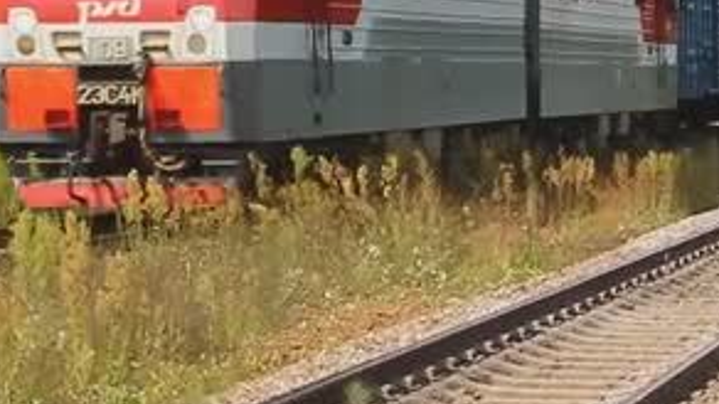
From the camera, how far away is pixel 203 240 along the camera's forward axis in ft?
45.9

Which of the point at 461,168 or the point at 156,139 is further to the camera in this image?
the point at 461,168

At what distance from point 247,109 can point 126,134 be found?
1037 millimetres

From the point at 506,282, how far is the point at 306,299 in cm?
236

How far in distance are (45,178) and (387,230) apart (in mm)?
2854

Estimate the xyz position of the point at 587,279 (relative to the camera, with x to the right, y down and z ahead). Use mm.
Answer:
(1692, 577, 14477)

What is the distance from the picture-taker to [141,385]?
1019 cm

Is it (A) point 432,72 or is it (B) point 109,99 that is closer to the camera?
(B) point 109,99

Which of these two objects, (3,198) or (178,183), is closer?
(178,183)

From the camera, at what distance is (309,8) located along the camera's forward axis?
1551 centimetres

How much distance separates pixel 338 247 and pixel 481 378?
4612 mm

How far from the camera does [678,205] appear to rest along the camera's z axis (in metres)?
23.0

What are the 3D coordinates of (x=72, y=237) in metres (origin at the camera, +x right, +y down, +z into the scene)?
(-1.75, 0.22, 11.62)

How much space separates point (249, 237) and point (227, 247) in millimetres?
679

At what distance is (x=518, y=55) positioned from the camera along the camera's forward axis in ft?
70.9

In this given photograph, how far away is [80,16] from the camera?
15.1m

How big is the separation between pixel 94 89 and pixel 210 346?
13.3 ft

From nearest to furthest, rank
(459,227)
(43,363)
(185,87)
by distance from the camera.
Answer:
(43,363) < (185,87) < (459,227)

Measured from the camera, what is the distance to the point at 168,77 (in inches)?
585

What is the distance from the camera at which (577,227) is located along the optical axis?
65.4 feet

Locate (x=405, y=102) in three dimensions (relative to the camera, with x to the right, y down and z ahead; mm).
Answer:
(420, -923, 17807)

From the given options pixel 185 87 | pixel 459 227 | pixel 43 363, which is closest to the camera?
pixel 43 363

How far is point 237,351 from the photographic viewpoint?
11571 millimetres
